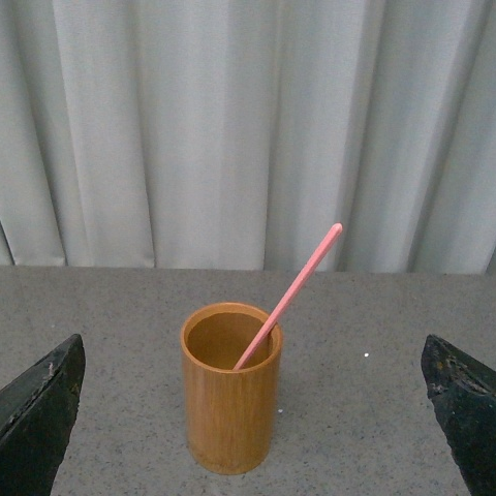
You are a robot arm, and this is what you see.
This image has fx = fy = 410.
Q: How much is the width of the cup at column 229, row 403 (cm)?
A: around 7.3 centimetres
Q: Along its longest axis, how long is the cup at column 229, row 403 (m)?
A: around 0.147 metres
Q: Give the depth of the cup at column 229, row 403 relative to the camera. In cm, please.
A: around 31.1 centimetres
